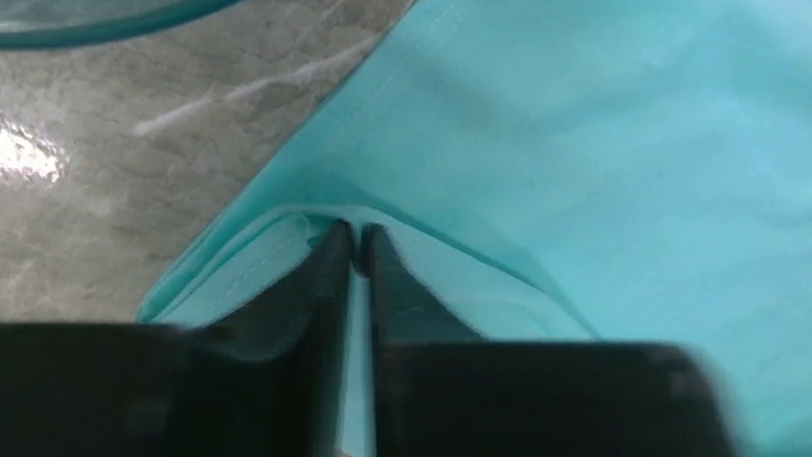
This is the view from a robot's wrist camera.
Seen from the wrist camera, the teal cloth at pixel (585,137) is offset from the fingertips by nine centimetres to the right.
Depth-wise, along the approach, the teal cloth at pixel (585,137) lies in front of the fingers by seven centimetres.
